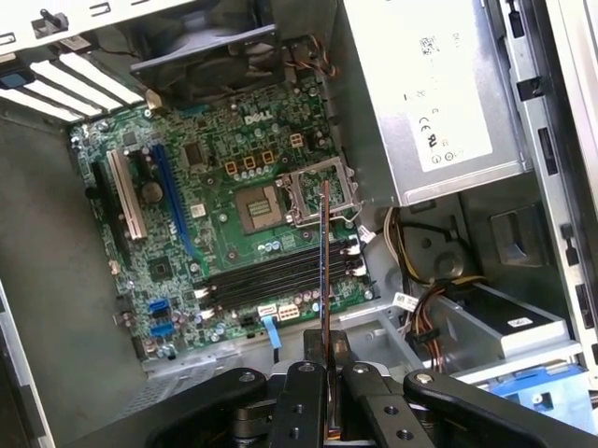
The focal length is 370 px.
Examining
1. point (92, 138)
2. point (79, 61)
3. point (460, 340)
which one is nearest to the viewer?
point (79, 61)

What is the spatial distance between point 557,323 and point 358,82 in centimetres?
19.0

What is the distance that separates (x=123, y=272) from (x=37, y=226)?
0.094m

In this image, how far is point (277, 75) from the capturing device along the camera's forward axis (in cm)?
28.9

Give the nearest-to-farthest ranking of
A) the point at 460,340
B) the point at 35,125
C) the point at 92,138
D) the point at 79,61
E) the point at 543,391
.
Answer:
the point at 543,391 → the point at 79,61 → the point at 460,340 → the point at 35,125 → the point at 92,138

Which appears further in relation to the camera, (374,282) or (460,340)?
(374,282)

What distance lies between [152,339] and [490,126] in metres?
0.343

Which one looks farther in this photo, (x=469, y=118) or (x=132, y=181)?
(x=132, y=181)

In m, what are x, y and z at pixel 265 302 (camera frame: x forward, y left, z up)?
(0.363, 0.033, -0.074)

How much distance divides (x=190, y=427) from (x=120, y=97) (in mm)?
324

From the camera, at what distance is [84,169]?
0.357 meters

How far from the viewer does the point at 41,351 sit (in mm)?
256

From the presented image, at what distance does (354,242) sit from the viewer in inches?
13.48

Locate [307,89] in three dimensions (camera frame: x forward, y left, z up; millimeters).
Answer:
(352, -8, 133)

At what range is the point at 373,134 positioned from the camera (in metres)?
0.231

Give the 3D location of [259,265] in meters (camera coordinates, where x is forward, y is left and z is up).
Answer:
(0.357, 0.039, -0.036)

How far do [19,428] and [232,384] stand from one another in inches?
7.61

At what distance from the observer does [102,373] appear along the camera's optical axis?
12.29 inches

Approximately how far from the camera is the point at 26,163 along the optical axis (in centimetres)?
29.5

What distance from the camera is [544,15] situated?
0.643ft

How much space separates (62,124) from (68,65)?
0.119 m

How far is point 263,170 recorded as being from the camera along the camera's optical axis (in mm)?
355

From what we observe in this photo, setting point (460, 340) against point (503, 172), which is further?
point (460, 340)
